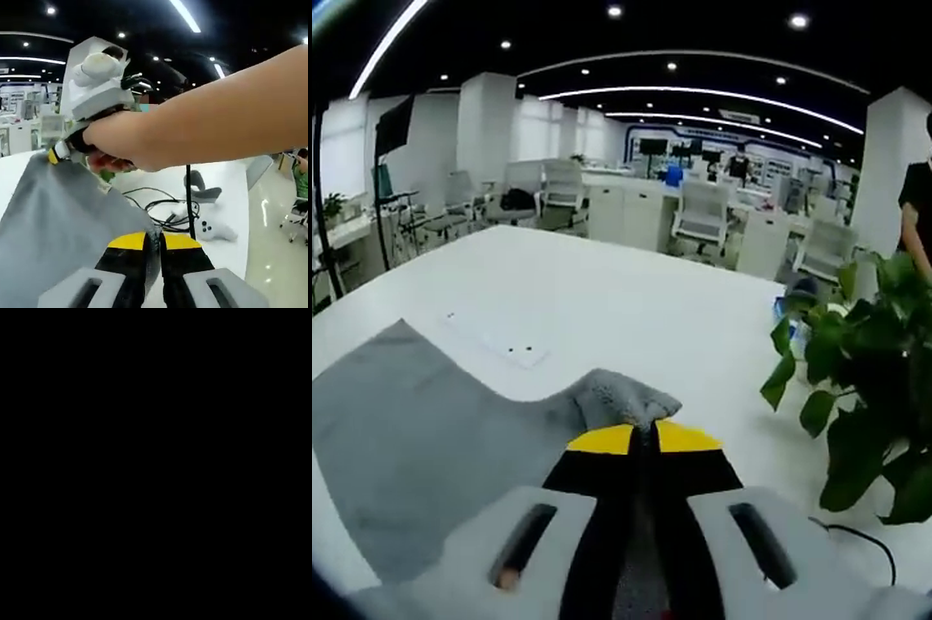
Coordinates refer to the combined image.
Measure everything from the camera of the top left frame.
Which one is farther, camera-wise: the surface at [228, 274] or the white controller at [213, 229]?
The white controller at [213, 229].
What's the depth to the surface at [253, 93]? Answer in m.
0.078 metres.
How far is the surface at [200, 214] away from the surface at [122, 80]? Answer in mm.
482 millimetres.
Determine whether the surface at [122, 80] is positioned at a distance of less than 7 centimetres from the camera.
Nope.
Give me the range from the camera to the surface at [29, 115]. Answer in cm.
234.2 centimetres.
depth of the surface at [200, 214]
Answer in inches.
19.4 inches.
